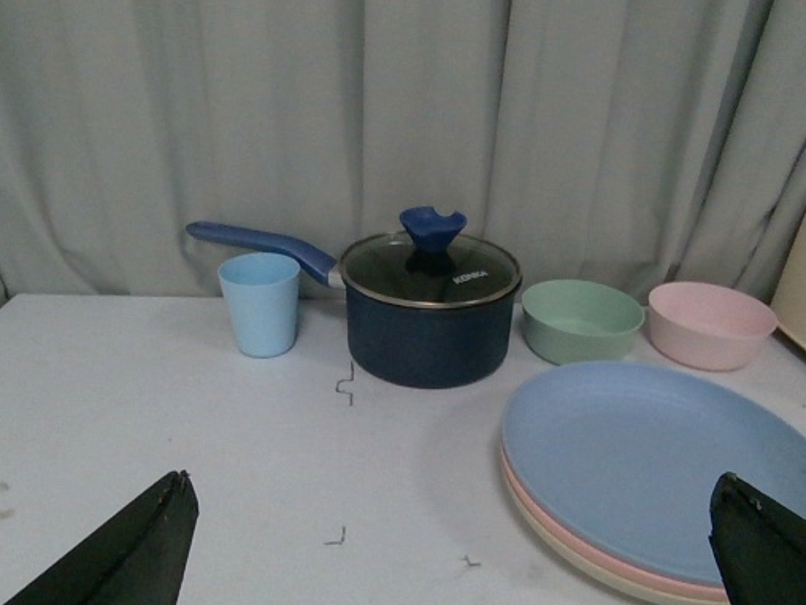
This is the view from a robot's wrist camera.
**What is the forward (approach-axis) distance from the jaw tips to the blue plate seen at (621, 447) in m? Leave out the unit.**
0.309

**Looking at the gripper, is the blue plate off to its left or its right?**
right

